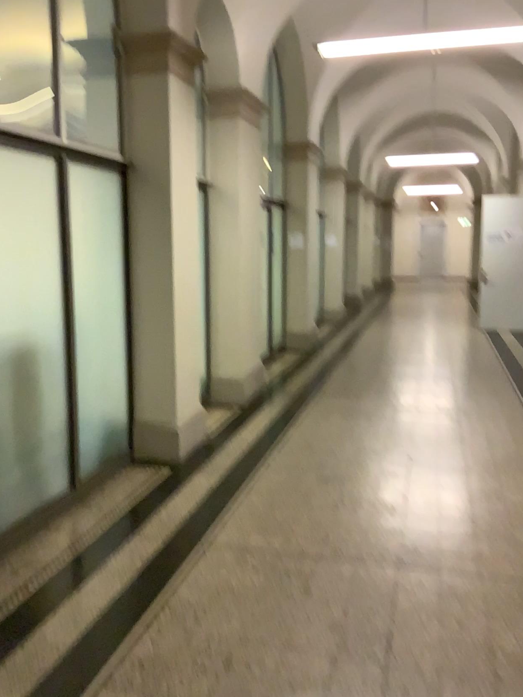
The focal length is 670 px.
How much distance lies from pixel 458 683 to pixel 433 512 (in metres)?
1.69

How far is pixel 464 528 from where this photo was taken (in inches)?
158

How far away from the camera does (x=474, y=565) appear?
355 cm

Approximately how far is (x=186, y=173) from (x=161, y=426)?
1.88 m

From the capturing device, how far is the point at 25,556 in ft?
11.7

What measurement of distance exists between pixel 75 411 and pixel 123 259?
120 cm

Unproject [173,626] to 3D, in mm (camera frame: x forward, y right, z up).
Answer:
(2976, -382, -1208)

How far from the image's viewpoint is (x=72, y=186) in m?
4.02

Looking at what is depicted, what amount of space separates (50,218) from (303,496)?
237cm

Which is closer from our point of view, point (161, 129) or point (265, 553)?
point (265, 553)

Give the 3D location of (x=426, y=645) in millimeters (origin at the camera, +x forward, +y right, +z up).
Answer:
(2836, 685, -1228)

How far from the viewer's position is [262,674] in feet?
8.68

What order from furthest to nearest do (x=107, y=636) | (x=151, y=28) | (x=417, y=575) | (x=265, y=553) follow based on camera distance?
1. (x=151, y=28)
2. (x=265, y=553)
3. (x=417, y=575)
4. (x=107, y=636)

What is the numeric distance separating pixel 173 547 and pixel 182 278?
2.01m

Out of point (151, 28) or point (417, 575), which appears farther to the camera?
point (151, 28)

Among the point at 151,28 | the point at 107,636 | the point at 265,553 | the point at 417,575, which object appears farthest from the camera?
the point at 151,28

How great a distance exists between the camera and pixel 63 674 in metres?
2.63

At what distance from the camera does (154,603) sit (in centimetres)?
316

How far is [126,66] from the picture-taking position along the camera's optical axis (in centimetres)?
467

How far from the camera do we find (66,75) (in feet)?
12.8

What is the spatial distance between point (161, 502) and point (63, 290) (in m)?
1.51

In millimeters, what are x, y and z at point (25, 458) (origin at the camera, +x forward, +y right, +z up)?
(3692, -1291, -600)
